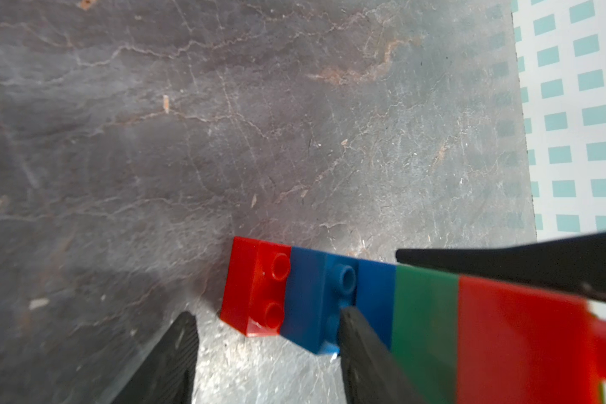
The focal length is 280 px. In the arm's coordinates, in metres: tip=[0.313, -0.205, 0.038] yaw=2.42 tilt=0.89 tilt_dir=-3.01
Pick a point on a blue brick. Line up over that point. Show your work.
Blue brick: pixel (308, 303)
Where the gripper would land: (246, 320)
Offset right in the picture: about 0.016 m
Offset up in the picture: about 0.006 m
Picture right, in the arm's axes = (cos(yaw), sin(yaw)) = (cos(2.42), sin(2.42)) = (-0.751, 0.661)
Picture up, in the arm's axes = (-sin(yaw), cos(yaw)) = (-0.661, -0.751)
Move = offset right * picture right + offset up * picture up = 0.016 * (-0.751, 0.661) + 0.006 * (-0.661, -0.751) = (-0.016, 0.006) m
New position = tip + move = (0.313, -0.205) + (-0.016, 0.006) = (0.297, -0.199) m
Distance to move = sqrt((-0.016)^2 + 0.006^2) = 0.017 m
Lined up to begin with (within 0.02 m)? 0.017 < 0.02, so yes
